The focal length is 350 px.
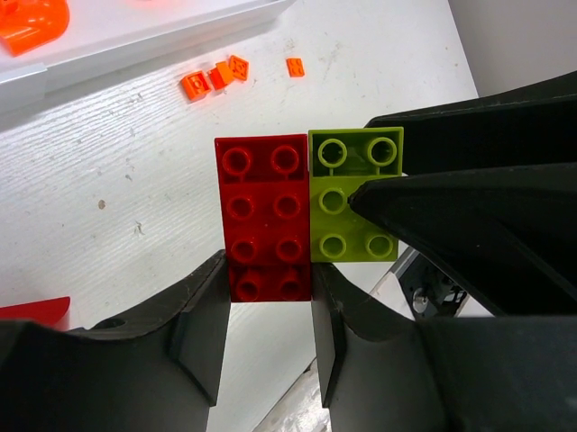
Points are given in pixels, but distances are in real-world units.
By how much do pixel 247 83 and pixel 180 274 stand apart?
166 millimetres

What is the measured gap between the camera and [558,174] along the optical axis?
9.2 centimetres

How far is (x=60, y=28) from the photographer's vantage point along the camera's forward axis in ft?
0.683

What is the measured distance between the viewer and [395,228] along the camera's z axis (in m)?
0.118

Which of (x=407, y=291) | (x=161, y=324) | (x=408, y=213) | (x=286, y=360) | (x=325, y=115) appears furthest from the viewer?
(x=407, y=291)

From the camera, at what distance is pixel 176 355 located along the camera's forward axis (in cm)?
7.3

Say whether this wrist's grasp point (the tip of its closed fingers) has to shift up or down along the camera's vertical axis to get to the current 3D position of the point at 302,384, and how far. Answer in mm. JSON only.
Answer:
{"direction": "down", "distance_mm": 128}

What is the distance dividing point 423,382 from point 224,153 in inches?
3.93

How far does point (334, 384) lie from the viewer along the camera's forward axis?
9.0cm

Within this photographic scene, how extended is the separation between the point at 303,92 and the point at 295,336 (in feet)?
0.738

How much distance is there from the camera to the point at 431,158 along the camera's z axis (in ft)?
0.438

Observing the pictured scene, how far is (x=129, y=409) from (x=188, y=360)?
24mm

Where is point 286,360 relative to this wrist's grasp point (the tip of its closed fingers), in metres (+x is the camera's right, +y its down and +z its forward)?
(0.002, 0.104, 0.152)

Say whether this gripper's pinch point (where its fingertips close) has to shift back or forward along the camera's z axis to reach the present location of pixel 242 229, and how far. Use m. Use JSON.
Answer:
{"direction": "back", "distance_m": 0.021}

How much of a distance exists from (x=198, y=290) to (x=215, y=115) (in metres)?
0.206

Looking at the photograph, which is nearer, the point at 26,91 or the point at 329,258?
the point at 329,258

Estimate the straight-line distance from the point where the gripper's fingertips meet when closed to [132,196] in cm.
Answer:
13.4

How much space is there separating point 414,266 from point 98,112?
0.355 metres

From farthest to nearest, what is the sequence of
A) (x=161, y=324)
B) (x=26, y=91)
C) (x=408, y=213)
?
(x=26, y=91), (x=408, y=213), (x=161, y=324)

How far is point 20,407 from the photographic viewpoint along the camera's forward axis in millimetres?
36

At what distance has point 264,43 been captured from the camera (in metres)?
0.309

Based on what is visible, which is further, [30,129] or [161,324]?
[30,129]

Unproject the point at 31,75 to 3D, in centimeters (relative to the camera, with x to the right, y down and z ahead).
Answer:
(-12.6, -7.1, 17.0)

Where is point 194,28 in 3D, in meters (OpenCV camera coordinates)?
(-0.064, -0.128, 0.232)

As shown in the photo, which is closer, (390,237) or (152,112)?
(390,237)

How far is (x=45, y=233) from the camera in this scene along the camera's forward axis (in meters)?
0.203

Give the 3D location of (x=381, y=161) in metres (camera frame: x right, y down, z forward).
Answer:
(0.031, -0.020, 0.121)
